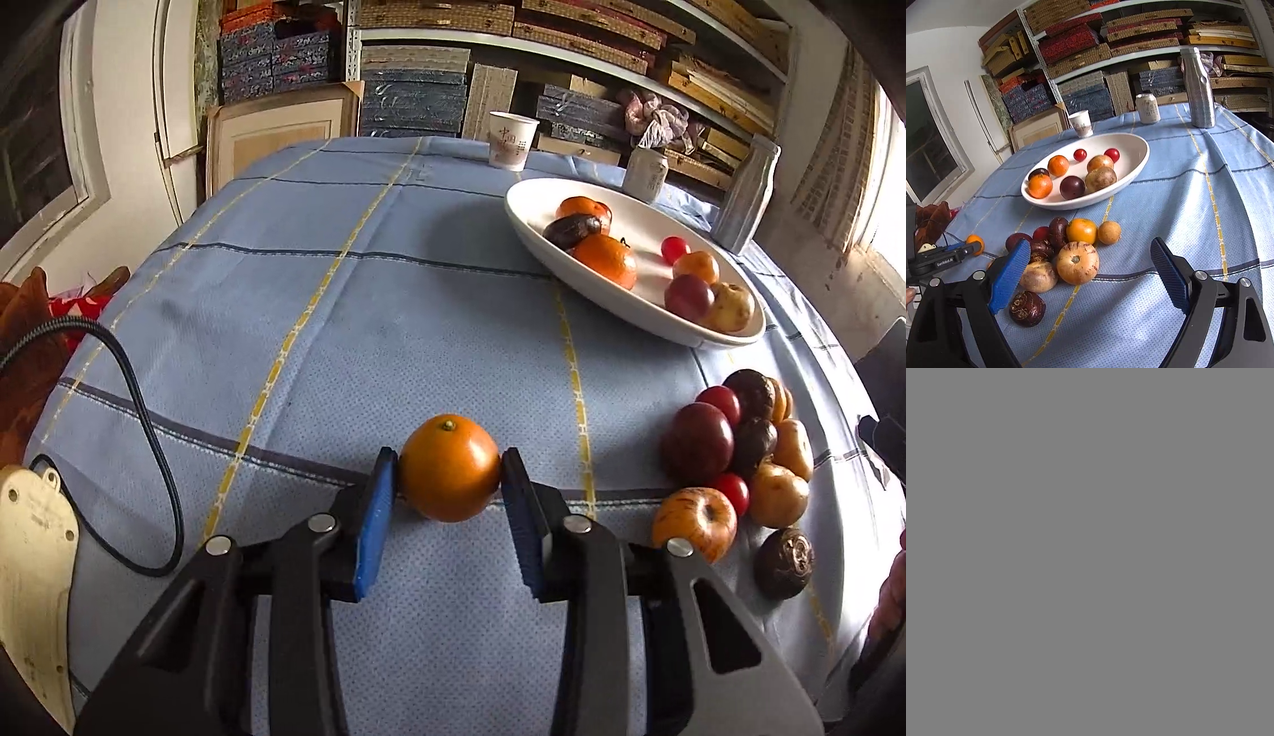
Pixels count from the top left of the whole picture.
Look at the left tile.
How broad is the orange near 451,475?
Just about 34 mm.
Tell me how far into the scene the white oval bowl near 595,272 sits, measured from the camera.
Roughly 181 mm.
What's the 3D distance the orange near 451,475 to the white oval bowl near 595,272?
roughly 144 mm
